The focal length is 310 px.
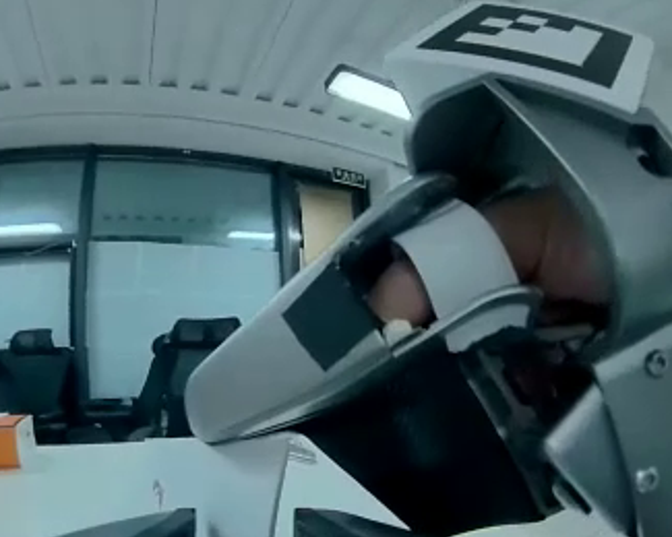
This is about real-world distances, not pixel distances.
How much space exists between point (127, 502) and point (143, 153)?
269.4cm

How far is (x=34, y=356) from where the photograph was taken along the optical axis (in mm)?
1291

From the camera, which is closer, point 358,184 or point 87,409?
point 87,409

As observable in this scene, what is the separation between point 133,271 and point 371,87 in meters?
1.98

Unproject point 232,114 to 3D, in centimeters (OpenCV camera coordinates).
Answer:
(-71.1, -120.9, 230.3)

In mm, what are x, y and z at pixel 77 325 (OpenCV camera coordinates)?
(-1716, 289, 1608)

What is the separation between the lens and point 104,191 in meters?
2.03

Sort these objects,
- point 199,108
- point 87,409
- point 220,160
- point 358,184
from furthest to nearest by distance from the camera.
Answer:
point 358,184 → point 220,160 → point 199,108 → point 87,409

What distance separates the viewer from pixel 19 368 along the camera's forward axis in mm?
1194

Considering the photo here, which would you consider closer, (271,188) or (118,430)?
(118,430)

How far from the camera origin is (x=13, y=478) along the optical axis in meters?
0.20

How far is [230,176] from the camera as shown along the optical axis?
2627 millimetres

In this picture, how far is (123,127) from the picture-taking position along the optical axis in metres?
1.98

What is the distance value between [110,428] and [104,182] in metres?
1.89

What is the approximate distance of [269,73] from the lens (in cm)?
220.6

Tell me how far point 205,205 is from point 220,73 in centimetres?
100.4

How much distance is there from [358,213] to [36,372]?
3028mm

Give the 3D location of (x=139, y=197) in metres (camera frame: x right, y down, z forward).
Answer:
(-1.463, -0.641, 2.164)

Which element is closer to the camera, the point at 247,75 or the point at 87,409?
the point at 87,409

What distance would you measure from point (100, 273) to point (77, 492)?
84.77 inches

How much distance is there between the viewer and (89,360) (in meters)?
1.64

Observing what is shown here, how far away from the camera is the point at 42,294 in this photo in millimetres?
1561

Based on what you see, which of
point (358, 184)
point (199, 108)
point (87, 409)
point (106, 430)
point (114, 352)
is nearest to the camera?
point (106, 430)
